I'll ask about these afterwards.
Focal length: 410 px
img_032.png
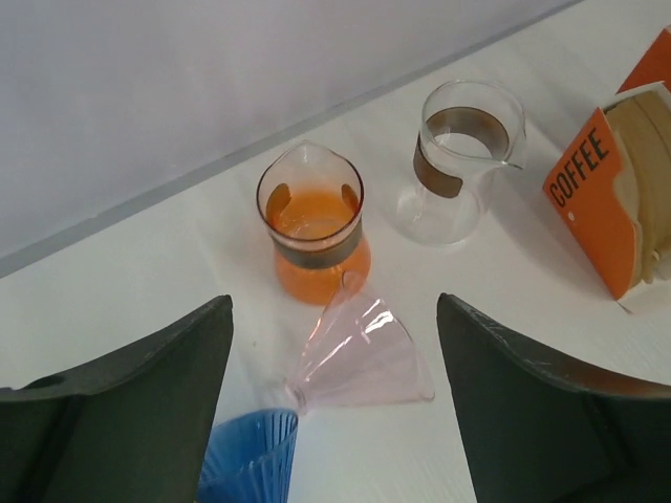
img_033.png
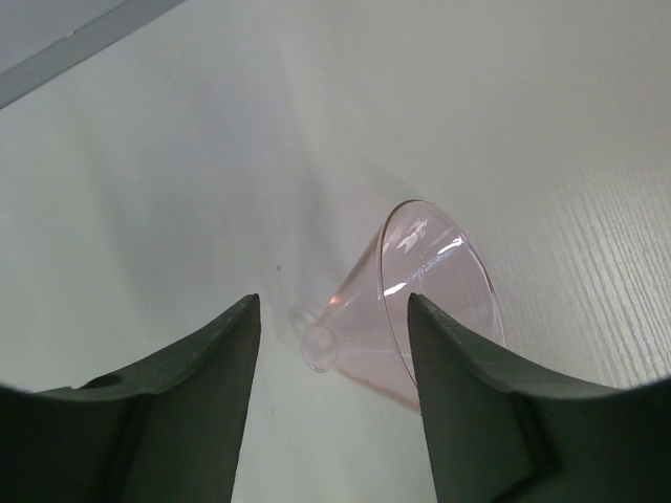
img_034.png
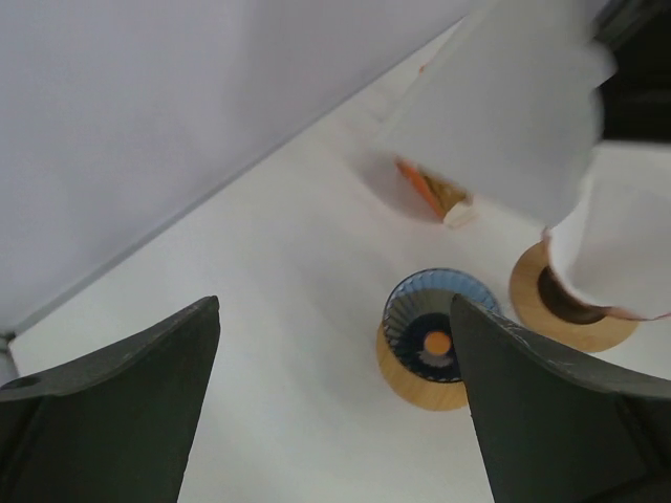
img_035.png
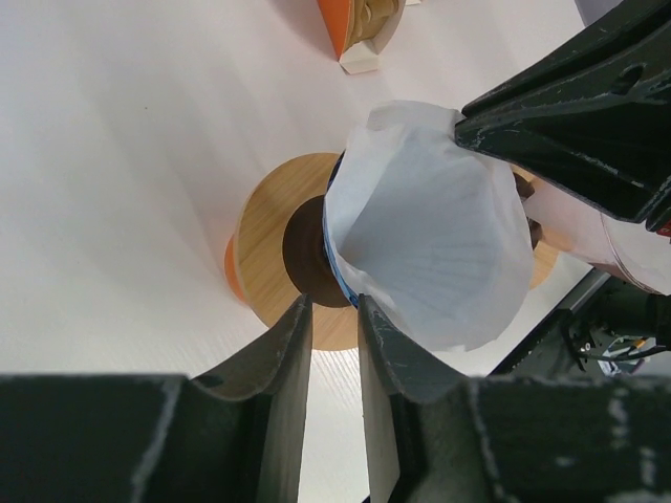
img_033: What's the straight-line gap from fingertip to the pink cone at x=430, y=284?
~0.117 m
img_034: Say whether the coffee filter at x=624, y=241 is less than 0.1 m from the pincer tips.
Nope
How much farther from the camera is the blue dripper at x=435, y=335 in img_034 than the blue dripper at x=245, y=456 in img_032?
0.102 m
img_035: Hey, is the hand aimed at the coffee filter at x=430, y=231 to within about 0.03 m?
Nope
